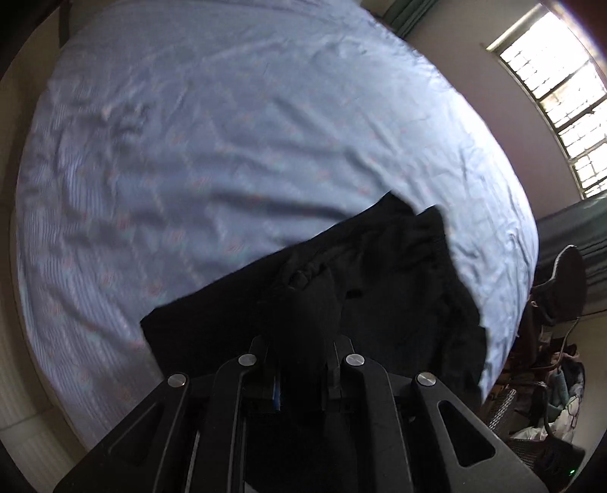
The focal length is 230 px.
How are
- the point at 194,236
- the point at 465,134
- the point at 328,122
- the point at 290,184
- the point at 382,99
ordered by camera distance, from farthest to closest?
the point at 465,134, the point at 382,99, the point at 328,122, the point at 290,184, the point at 194,236

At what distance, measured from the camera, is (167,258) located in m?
0.219

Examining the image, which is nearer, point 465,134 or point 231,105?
point 231,105

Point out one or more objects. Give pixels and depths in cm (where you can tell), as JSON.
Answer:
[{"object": "black pants", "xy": [379, 273]}, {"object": "blue bedsheet", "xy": [228, 152], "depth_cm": 26.9}, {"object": "barred window", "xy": [562, 95]}, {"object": "dark chair", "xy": [565, 281]}]

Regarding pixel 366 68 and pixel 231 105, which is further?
pixel 366 68

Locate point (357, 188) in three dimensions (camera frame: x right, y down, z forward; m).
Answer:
(0.082, -0.099, 0.318)

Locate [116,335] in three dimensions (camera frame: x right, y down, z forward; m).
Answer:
(-0.196, 0.083, 0.182)

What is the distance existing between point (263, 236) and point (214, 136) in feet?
0.518

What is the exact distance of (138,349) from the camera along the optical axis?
186mm

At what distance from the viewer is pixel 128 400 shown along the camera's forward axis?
0.165m

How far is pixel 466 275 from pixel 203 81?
0.590m

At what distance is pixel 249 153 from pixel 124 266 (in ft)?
0.676

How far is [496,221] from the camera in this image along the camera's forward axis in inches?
18.82

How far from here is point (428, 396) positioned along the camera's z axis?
0.054 meters

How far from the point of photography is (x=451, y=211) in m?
0.391

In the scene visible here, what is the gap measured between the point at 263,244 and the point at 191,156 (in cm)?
14.9

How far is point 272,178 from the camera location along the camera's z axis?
0.276 metres

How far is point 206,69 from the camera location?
30.3 centimetres
